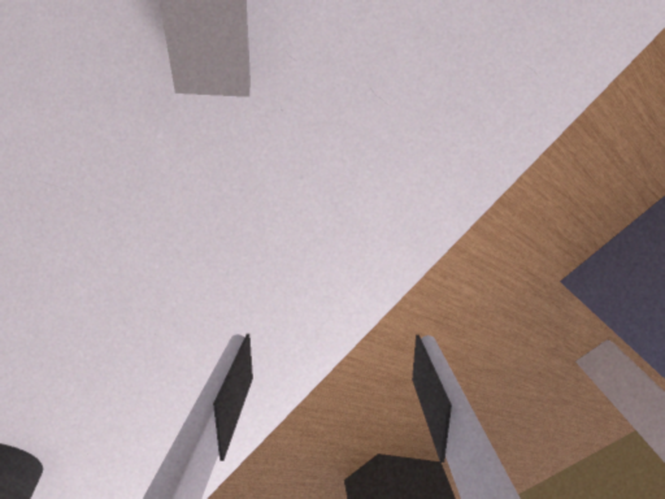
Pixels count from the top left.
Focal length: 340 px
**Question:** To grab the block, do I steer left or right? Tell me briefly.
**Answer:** Left!

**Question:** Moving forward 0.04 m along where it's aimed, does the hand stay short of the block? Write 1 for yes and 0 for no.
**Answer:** 0

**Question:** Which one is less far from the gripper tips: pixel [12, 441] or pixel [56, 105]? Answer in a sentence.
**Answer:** Pixel [56, 105] is the closer one.

